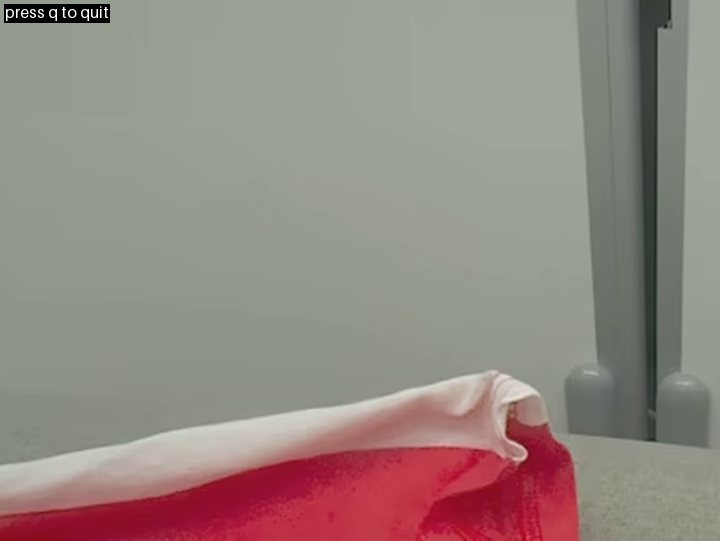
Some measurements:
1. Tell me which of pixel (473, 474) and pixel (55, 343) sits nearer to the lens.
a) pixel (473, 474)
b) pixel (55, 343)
a
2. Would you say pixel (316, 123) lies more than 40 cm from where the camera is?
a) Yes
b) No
a
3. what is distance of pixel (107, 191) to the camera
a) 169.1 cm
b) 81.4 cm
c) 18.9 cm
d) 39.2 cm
b
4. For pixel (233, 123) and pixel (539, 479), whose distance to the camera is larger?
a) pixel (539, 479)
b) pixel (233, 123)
b
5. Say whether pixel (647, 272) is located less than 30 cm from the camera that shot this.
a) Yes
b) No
b
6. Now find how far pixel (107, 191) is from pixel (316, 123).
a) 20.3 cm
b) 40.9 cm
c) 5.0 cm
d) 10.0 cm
a
